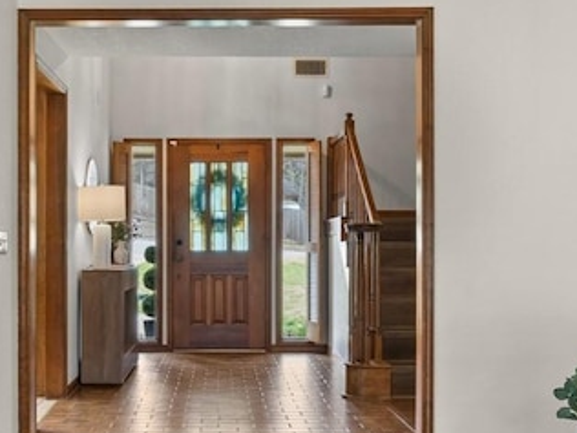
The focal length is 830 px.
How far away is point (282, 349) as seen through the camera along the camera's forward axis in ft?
28.2

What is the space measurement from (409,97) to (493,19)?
4.31 m

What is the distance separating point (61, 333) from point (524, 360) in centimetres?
304

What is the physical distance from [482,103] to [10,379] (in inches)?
110

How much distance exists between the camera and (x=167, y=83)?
8.79 m

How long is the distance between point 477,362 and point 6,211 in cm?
250

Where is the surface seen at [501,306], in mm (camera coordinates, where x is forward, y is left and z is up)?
(4306, -1094, -463)

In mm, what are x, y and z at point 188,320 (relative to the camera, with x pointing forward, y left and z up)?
(8663, 1053, -1100)

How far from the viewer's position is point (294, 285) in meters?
8.81

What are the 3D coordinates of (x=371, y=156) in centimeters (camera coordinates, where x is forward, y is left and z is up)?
(856, -84, 61)

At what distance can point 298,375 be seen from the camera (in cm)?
679

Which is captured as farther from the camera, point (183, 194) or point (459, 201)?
point (183, 194)

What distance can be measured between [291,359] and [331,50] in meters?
3.30

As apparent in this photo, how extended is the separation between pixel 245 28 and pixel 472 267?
212 cm

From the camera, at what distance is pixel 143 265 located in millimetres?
8804

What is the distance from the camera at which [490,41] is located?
14.3 feet

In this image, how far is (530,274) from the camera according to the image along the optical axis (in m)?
4.32

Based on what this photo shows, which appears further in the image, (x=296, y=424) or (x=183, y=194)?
(x=183, y=194)

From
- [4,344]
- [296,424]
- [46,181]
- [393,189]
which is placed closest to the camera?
[4,344]

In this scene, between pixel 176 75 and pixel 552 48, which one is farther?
pixel 176 75

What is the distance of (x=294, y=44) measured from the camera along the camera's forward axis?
223 inches

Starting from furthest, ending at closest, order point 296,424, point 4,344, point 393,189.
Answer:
point 393,189 → point 296,424 → point 4,344

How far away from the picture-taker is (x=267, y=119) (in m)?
8.82
